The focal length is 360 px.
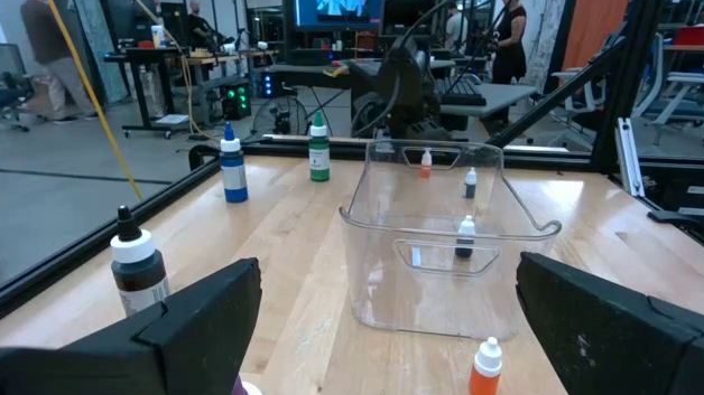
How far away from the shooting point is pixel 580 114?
3.030 meters

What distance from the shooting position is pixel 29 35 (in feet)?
11.329

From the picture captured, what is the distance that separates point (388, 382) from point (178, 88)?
14.560 feet

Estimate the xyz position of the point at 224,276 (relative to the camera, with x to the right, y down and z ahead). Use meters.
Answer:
(-0.031, 0.019, 0.088)

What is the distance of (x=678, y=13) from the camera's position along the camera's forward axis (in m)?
4.040

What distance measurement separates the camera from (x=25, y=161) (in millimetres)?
3155

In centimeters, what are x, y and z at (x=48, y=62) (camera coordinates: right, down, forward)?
(-300.9, -134.6, 358.3)

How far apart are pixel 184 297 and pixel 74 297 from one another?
37.0cm

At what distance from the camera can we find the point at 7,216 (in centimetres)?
221.6

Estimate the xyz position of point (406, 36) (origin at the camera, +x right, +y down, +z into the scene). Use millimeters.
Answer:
(70, -208, 468)

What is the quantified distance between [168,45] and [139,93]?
579 mm

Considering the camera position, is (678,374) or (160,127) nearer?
(678,374)

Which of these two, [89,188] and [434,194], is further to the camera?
[89,188]

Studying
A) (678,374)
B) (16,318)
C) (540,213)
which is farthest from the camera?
(540,213)

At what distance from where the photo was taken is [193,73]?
3859 millimetres

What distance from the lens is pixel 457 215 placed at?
19.11 inches

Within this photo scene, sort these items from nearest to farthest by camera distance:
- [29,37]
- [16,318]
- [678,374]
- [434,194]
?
[678,374] → [16,318] → [434,194] → [29,37]

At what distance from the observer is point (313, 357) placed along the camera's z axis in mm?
281

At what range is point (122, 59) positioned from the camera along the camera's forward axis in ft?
11.475

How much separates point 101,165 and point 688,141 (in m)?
4.917

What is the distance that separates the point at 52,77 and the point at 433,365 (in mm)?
4900

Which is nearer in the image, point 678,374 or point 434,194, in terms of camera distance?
point 678,374

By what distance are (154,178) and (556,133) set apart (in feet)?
11.356
